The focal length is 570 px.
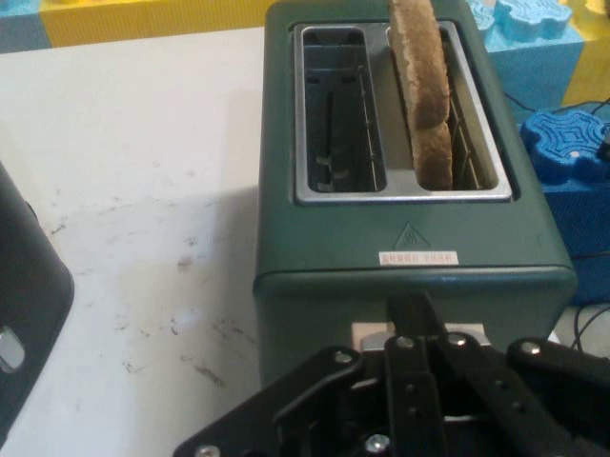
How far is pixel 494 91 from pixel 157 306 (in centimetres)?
25.5

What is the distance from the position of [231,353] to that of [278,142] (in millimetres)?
165

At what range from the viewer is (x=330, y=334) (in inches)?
9.51

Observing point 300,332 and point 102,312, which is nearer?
point 300,332

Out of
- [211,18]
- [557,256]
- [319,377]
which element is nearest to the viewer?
[319,377]

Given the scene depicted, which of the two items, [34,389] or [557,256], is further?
[34,389]

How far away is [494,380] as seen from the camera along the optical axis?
4.54 inches

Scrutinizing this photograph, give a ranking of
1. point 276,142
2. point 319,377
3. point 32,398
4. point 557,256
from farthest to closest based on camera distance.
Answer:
point 32,398
point 276,142
point 557,256
point 319,377

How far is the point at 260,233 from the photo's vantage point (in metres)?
0.236

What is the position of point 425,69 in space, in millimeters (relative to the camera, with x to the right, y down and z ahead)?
(48, -64, 232)

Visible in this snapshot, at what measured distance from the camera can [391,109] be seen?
284 millimetres

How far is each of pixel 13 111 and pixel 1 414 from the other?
313 millimetres

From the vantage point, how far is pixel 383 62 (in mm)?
311

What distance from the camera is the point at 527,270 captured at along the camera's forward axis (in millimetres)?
222

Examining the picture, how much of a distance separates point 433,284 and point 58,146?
0.400 meters

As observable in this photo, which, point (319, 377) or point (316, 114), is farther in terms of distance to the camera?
point (316, 114)

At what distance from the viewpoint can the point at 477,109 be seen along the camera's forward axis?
11.07 inches

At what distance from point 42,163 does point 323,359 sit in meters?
0.432

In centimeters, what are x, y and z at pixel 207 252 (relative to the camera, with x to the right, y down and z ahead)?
(-7.3, 1.9, 42.8)

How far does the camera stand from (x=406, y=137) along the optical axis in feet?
0.883

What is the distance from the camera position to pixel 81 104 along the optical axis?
1.786ft

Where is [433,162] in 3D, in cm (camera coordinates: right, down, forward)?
(5.5, -2.8, 24.9)

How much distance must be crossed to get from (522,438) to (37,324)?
32.6cm
